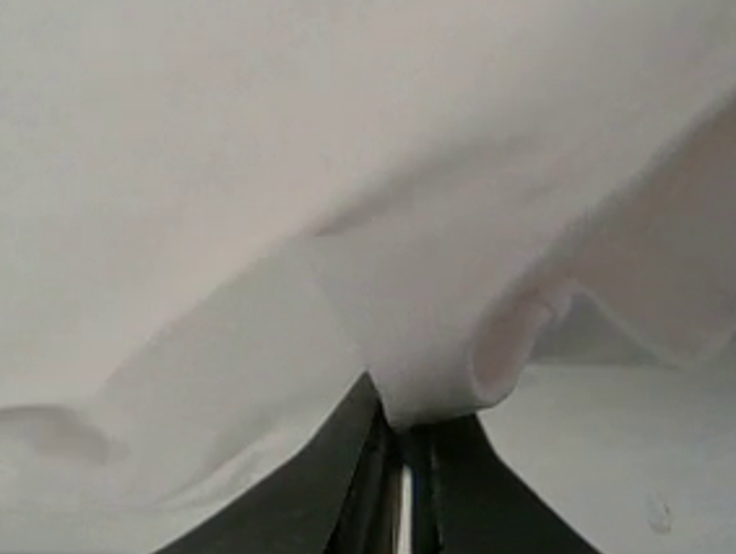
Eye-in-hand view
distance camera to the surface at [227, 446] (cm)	26.0
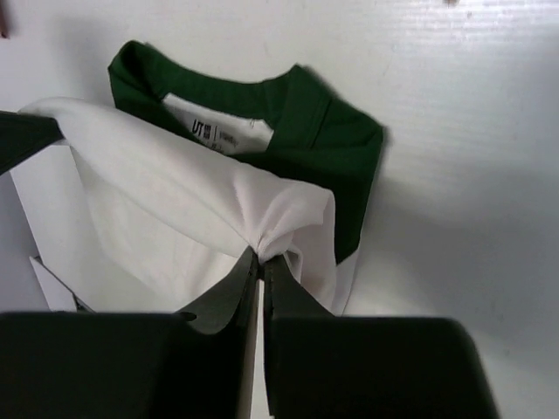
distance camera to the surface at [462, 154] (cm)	16.1
